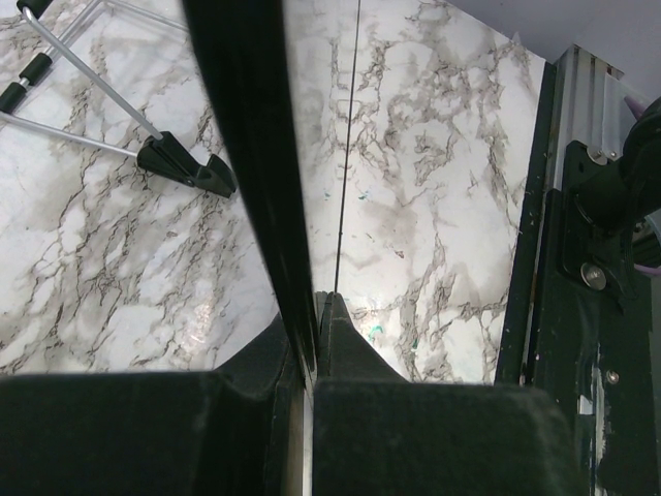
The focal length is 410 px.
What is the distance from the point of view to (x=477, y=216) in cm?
39.7

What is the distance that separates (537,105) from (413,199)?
269mm

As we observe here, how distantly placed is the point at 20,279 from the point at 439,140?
0.381 meters

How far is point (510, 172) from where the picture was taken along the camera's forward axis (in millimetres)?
441

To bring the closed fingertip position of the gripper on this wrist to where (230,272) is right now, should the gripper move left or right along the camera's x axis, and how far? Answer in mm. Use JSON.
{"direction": "left", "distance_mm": 68}

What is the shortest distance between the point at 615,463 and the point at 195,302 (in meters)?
0.352

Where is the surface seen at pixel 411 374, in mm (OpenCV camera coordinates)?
(59, 92, 305)

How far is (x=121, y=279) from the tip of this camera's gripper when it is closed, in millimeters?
182

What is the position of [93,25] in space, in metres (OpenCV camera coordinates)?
(-0.212, -0.201, 0.353)

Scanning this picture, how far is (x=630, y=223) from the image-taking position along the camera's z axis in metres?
0.403

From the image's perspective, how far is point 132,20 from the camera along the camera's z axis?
1.211 feet

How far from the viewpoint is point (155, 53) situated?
36.1 centimetres

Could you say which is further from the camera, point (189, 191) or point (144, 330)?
point (189, 191)

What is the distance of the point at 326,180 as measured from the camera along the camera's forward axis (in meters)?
0.357

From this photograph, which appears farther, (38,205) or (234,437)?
(38,205)

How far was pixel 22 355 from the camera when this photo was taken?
23.5 cm

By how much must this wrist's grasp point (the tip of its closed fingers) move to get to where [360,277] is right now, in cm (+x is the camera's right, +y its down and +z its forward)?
(2.9, 0.1, 17.8)

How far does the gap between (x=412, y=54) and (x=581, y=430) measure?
0.424 m

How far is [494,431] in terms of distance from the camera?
0.030m

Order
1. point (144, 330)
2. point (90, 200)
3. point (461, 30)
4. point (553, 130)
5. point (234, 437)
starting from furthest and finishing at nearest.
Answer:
point (461, 30)
point (553, 130)
point (90, 200)
point (144, 330)
point (234, 437)

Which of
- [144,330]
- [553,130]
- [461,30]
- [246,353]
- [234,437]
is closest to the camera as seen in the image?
[234,437]

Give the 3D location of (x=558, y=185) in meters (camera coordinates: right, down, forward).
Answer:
(0.254, -0.076, 0.453)

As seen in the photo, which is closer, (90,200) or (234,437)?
(234,437)

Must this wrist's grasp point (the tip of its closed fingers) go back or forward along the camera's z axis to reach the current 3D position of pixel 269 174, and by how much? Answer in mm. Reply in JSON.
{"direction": "back", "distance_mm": 95}

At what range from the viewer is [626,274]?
0.413 metres

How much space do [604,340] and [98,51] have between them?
523 millimetres

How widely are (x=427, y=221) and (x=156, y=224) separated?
230 millimetres
